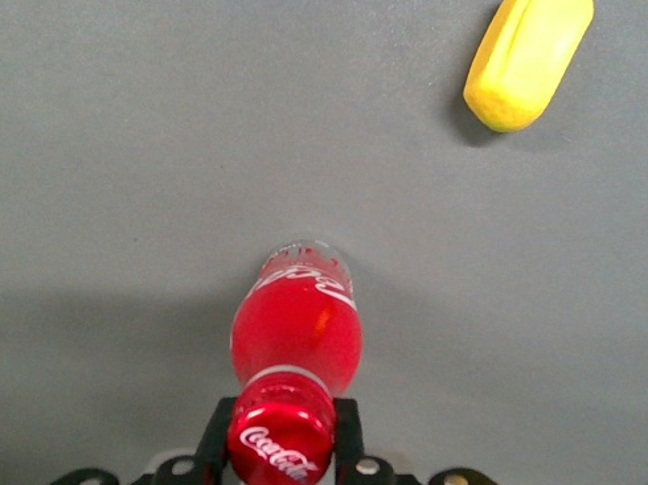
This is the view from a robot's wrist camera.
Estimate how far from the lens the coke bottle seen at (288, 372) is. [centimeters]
It's about 13.9 centimeters away.
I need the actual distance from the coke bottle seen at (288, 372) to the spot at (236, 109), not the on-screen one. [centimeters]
Somewhere around 19.2 centimeters.
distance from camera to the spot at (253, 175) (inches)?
It's about 11.6 inches away.
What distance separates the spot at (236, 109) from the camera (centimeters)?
It's about 29.0 centimeters away.
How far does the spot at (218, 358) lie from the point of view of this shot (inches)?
It's about 12.3 inches away.
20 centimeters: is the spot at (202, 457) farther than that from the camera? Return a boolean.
False
